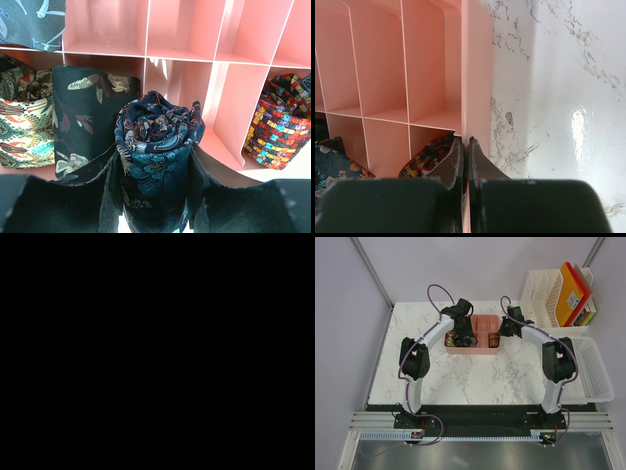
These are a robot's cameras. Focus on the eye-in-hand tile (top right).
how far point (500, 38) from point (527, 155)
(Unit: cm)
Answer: 12.4 centimeters
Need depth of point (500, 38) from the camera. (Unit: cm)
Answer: 18.8 centimeters
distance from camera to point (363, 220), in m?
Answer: 0.030 meters
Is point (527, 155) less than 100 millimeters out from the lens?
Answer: no
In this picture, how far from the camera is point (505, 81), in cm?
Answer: 19.5 centimeters
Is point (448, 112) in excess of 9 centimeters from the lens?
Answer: yes
